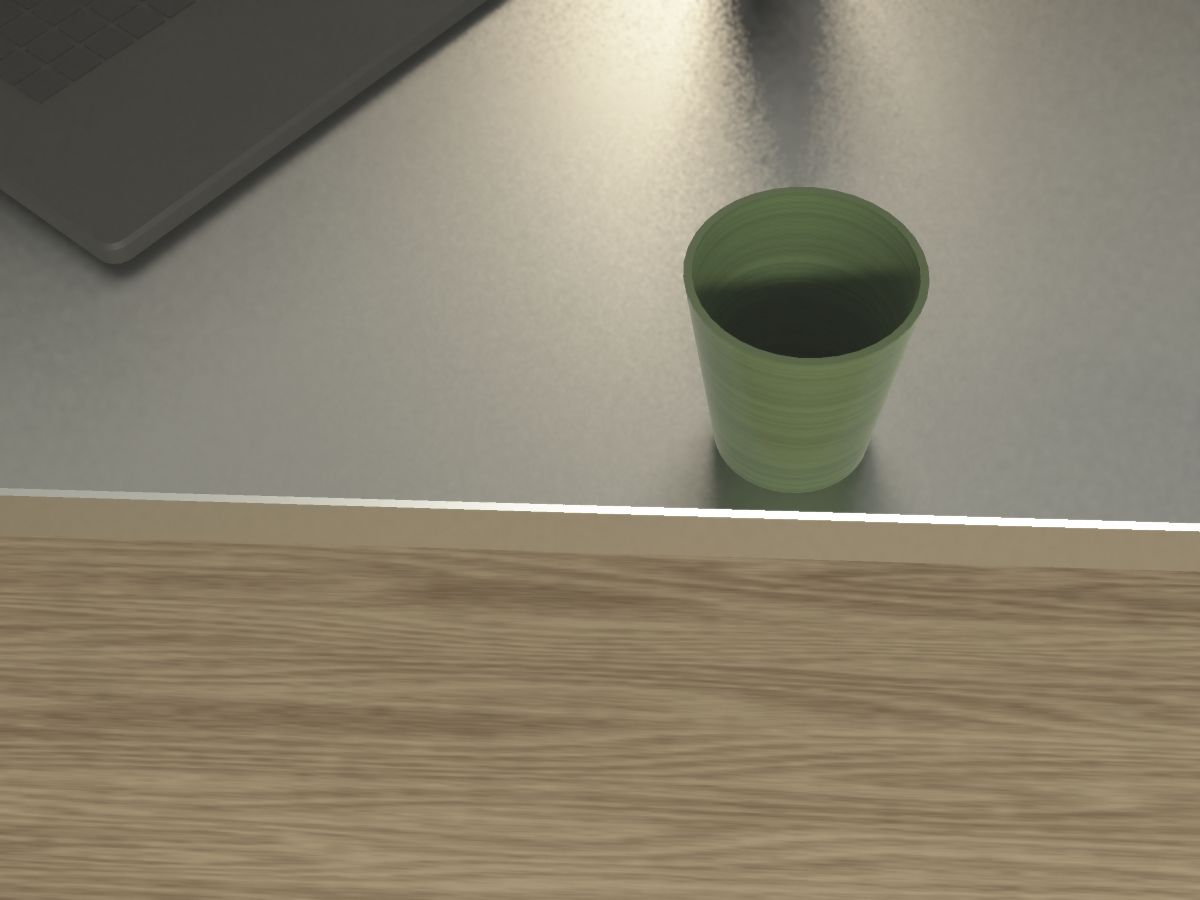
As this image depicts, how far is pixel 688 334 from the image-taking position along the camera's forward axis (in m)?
0.717

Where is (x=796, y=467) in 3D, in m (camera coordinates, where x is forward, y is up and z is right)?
(0.650, -0.006, 0.071)

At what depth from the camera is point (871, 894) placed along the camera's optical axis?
149.3 centimetres

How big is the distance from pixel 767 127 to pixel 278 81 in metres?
0.219

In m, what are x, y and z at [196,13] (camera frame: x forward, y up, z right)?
(0.832, 0.203, -0.188)

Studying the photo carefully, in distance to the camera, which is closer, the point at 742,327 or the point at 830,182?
the point at 742,327

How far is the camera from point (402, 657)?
5.402 feet

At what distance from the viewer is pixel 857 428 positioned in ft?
2.094

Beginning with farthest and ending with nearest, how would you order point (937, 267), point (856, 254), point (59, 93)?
point (59, 93) → point (937, 267) → point (856, 254)

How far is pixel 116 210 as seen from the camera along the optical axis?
75.2 centimetres

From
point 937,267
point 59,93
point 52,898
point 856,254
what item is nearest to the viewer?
point 856,254

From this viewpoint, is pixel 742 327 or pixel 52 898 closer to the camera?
pixel 742 327

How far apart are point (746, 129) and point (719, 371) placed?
0.679 ft

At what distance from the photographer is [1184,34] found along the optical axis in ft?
2.700

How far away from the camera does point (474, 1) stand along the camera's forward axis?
84.1 cm

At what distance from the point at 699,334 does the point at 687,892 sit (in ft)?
3.190

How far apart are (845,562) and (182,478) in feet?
3.600

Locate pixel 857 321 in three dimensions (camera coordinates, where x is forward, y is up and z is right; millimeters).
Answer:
(667, 48, 96)

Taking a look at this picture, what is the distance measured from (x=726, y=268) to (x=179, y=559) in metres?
1.174

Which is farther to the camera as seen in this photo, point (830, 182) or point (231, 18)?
point (231, 18)

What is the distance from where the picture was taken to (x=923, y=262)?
0.618 meters

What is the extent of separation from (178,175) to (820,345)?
28.7 cm

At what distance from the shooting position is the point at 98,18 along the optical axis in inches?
32.73
